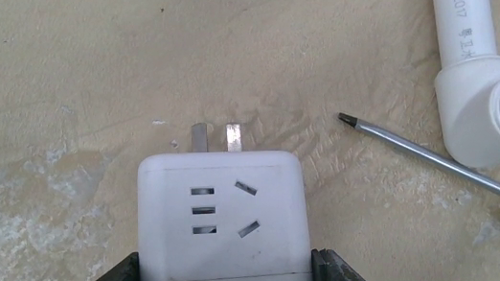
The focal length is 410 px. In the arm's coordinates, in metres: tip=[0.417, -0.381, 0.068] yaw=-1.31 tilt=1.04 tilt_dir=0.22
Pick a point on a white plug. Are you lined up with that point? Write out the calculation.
White plug: pixel (223, 228)
Going straight down, the gripper lands at: (237, 257)
Error right in the picture ≈ -0.005 m
Error up in the picture ≈ 0.009 m
Picture right, in the arm's axes = (cos(yaw), sin(yaw)) = (cos(-1.31), sin(-1.31)) = (0.258, -0.966)
Picture up, in the arm's axes = (-sin(yaw), cos(yaw)) = (0.966, 0.258)
Move = error right × picture right + error up × picture up = -0.005 × (0.258, -0.966) + 0.009 × (0.966, 0.258) = (0.007, 0.007) m
Goal = tip + move = (0.417, -0.381) + (0.007, 0.007) = (0.424, -0.374) m
Distance to move = √(0.007² + 0.007²) = 0.010 m
Lined up (within 0.02 m)? 0.010 < 0.02, so yes
